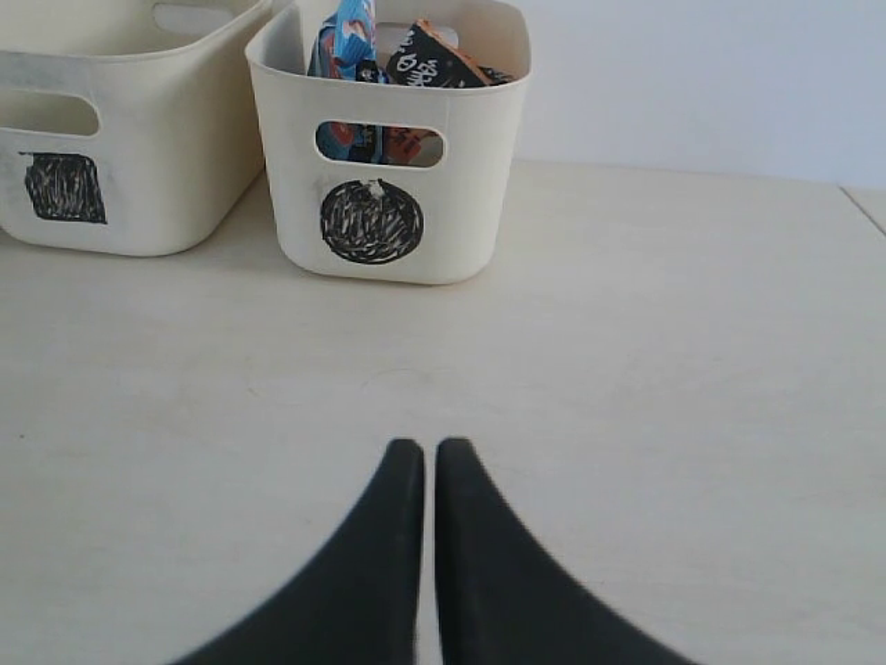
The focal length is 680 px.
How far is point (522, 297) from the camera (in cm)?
47.4
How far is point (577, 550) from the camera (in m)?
0.312
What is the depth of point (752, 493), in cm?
34.5
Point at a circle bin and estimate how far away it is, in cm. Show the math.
Position in the image: (447, 204)
Edges: (265, 142), (514, 142)
Apparent span = 514 - 265 = 249 px
True span ≈ 15.5 cm
Depth = focal length × true span / apparent span = 680 × 15.5 / 249 = 42.3 cm
